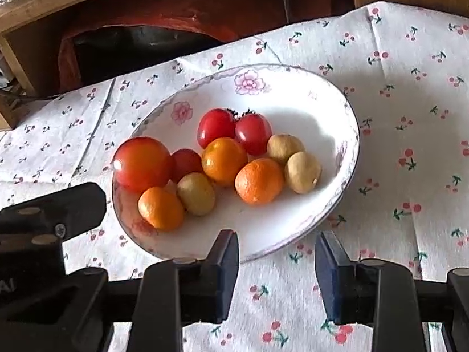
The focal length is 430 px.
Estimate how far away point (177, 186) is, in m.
0.29
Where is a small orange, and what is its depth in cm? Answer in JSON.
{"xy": [260, 180], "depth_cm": 27.6}
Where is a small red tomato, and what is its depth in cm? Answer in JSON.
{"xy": [216, 124], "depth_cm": 32.3}
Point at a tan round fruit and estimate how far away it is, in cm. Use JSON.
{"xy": [301, 170], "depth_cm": 27.5}
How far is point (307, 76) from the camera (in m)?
0.33
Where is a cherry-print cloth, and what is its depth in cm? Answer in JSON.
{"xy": [460, 178], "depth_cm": 27.2}
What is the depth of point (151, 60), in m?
0.52
